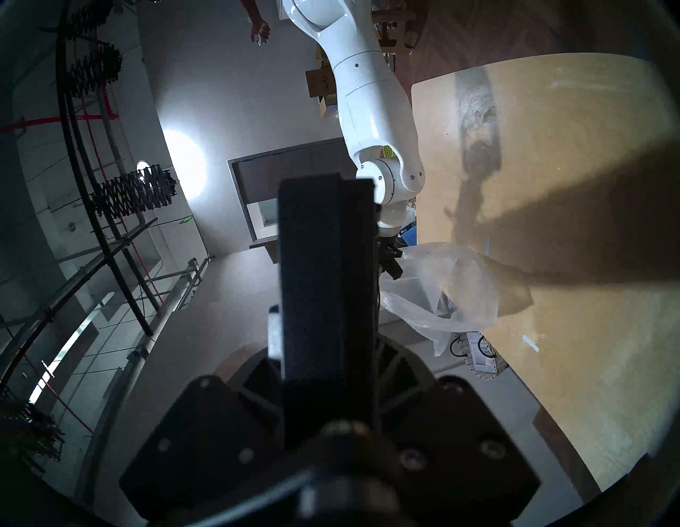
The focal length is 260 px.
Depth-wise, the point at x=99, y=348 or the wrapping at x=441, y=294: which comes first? The wrapping at x=441, y=294
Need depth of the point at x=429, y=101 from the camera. 62 cm
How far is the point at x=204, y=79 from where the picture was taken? 331 cm
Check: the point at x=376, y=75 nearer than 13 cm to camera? No
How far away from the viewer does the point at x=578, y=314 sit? 34 cm
